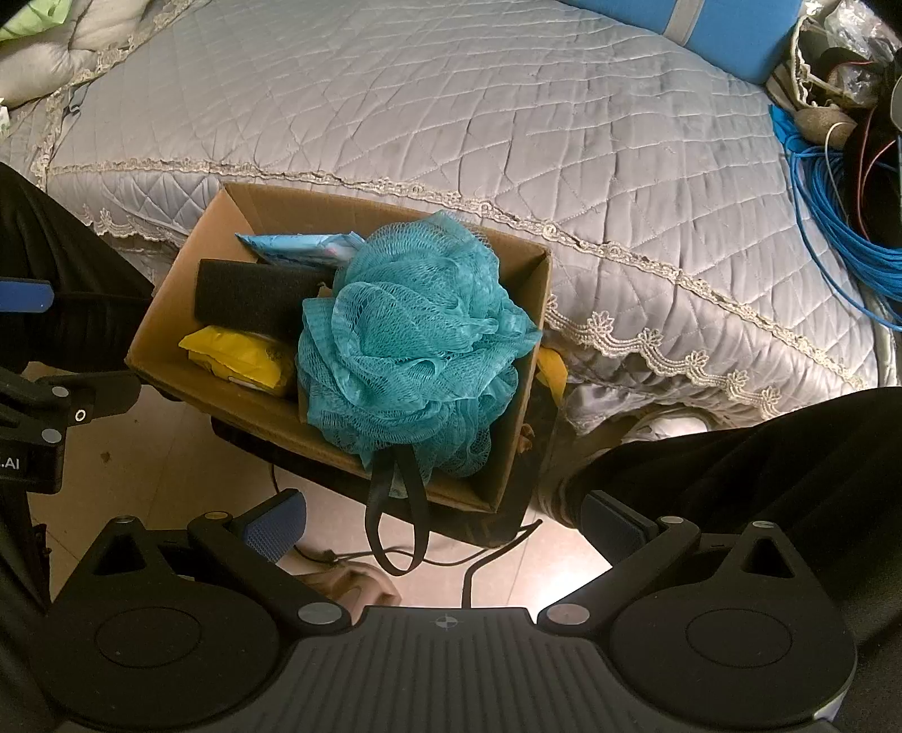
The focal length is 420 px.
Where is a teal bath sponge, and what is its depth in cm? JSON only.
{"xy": [405, 344], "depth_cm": 16.7}
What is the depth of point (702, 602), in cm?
5.7
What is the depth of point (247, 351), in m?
0.257
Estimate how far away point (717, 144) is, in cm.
34.1
